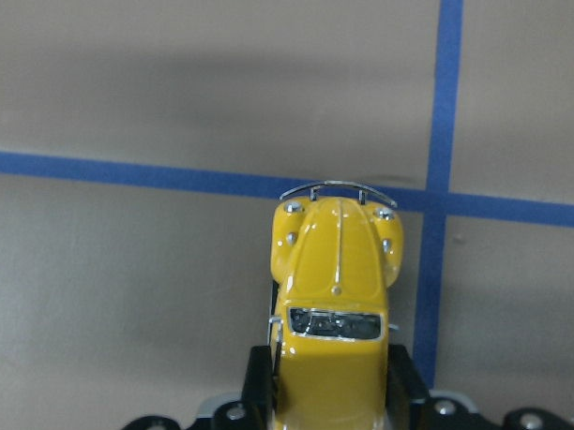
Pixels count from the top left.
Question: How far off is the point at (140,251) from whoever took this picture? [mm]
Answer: 198 mm

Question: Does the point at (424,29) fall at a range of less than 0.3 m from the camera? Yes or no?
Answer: yes

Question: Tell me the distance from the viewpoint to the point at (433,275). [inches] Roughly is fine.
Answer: 8 in

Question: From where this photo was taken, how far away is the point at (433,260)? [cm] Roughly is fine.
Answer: 19 cm

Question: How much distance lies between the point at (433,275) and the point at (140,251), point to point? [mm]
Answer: 133 mm

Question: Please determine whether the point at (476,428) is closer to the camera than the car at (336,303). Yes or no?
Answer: yes

